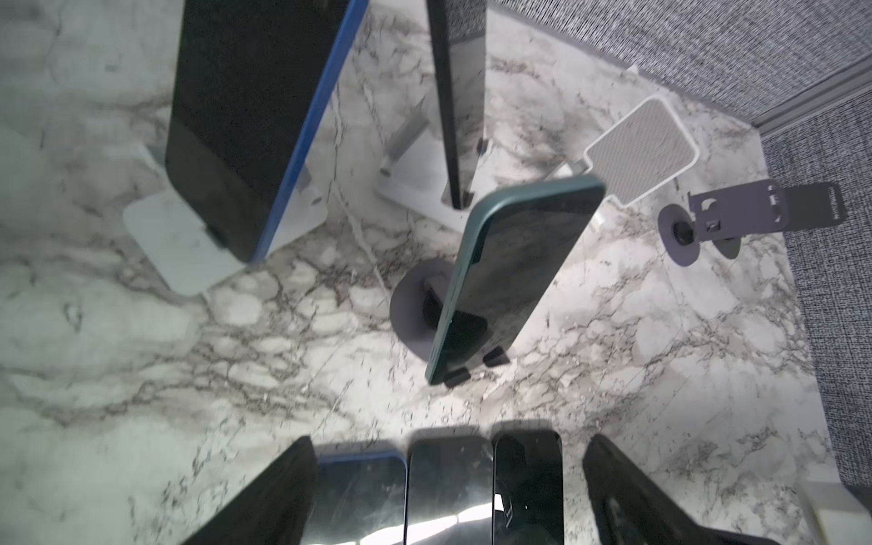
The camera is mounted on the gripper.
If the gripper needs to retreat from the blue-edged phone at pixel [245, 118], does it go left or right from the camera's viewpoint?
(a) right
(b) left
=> a
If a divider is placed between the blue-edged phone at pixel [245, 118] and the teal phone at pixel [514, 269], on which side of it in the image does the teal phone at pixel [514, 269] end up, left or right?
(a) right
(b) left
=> a
